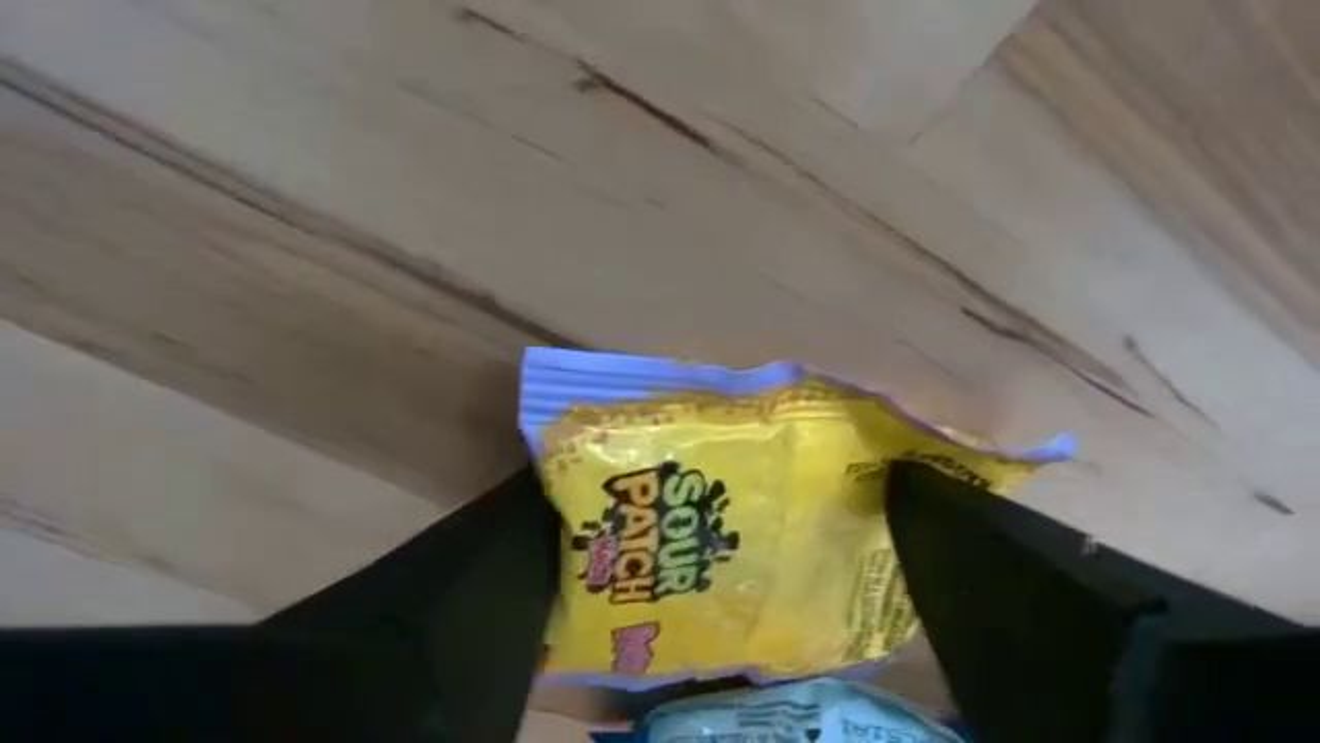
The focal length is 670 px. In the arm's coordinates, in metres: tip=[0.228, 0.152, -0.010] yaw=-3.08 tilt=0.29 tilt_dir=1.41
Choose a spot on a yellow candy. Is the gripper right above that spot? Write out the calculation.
Yellow candy: pixel (720, 514)
Where the gripper would land: (737, 485)
Error right in the image ~ -0.004 m
Error up in the image ~ 0.006 m (measured parallel to the ground, though from here the point appears below the landing spot)
Image right, in the arm's axes = (cos(yaw), sin(yaw)) = (cos(-3.08), sin(-3.08)) = (-0.998, -0.062)
Image up, in the arm's axes = (-sin(yaw), cos(yaw)) = (0.062, -0.998)
Move = error right * image right + error up * image up = -0.004 * (-0.998, -0.062) + 0.006 * (0.062, -0.998) = (0.004, -0.006) m
Target = tip + move = (0.228, 0.152) + (0.004, -0.006) = (0.232, 0.146) m
Distance to move = sqrt(0.004**2 + (-0.006)**2) = 0.007 m
Lined up (within 0.02 m)? 0.007 < 0.02, so yes
